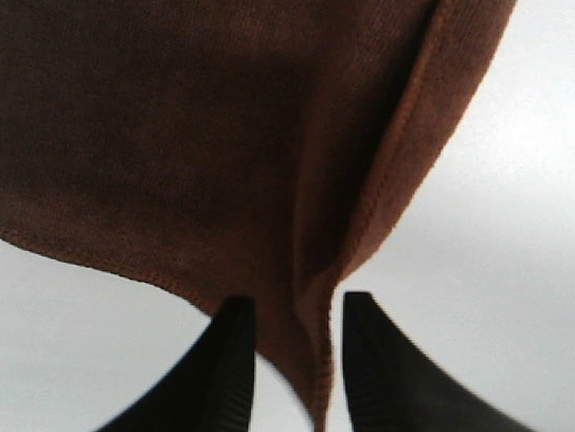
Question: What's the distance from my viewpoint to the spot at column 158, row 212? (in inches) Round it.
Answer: roughly 7 inches

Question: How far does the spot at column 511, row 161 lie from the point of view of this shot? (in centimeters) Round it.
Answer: roughly 18 centimeters

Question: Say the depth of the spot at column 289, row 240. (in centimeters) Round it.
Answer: roughly 18 centimeters

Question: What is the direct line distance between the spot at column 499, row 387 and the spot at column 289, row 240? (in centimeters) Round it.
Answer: roughly 12 centimeters

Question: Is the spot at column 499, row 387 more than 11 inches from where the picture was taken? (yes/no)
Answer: no

